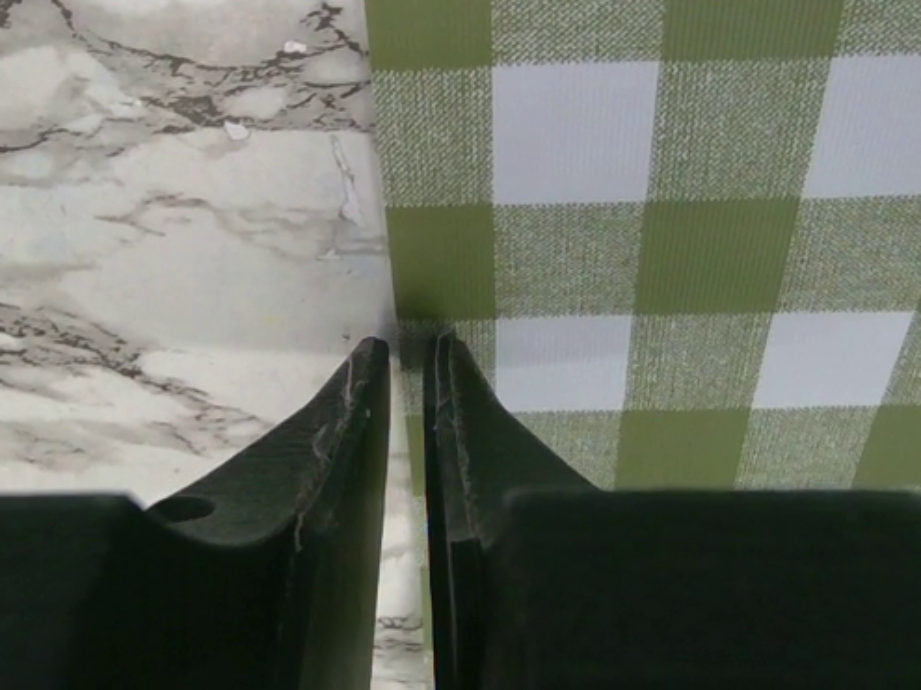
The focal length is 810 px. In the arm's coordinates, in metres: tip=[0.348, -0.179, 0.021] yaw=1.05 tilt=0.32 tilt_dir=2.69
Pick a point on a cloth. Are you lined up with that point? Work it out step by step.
Cloth: at (802, 43)
Going straight down, the gripper lands at: (414, 341)
Error right in the image ≈ 0.058 m
Error up in the image ≈ 0.059 m
Image right, in the arm's axes = (cos(yaw), sin(yaw)) = (cos(1.05), sin(1.05)) = (0.498, 0.867)
Image up, in the arm's axes = (-sin(yaw), cos(yaw)) = (-0.867, 0.498)
Move = error right × image right + error up × image up = 0.058 × (0.498, 0.867) + 0.059 × (-0.867, 0.498) = (-0.022, 0.080) m
New position = tip + move = (0.348, -0.179) + (-0.022, 0.080) = (0.326, -0.099) m
Distance to move = √((-0.022)² + 0.080²) = 0.083 m
Lined up (within 0.02 m)? 0.083 ≥ 0.02, so no
